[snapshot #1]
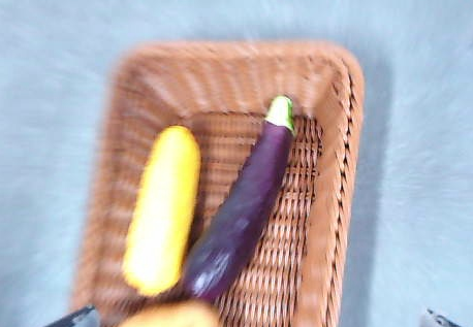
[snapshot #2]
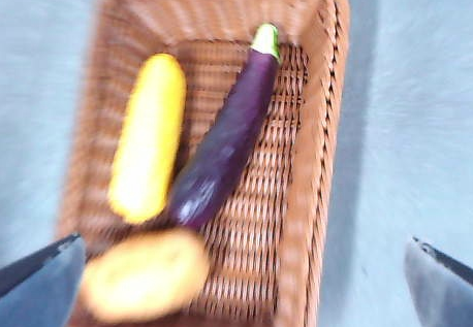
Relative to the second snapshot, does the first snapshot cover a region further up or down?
up
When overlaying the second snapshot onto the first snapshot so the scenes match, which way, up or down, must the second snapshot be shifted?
down
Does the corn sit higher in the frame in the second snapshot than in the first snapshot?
yes
